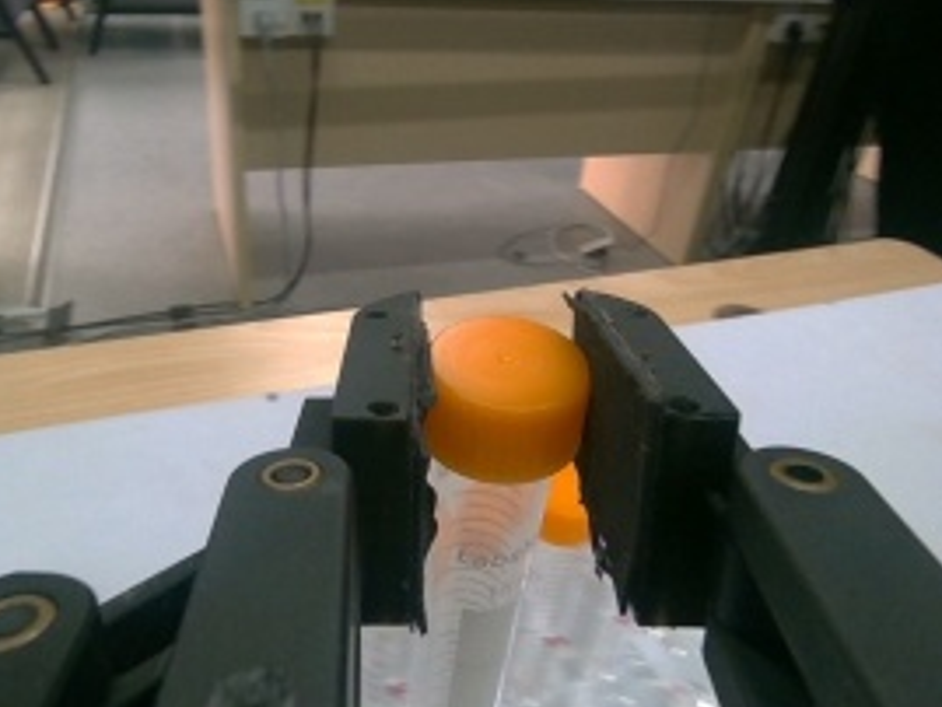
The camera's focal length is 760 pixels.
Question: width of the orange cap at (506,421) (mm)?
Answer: I'd estimate 19 millimetres.

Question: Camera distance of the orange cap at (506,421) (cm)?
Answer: The orange cap at (506,421) sits about 9.5 centimetres away.

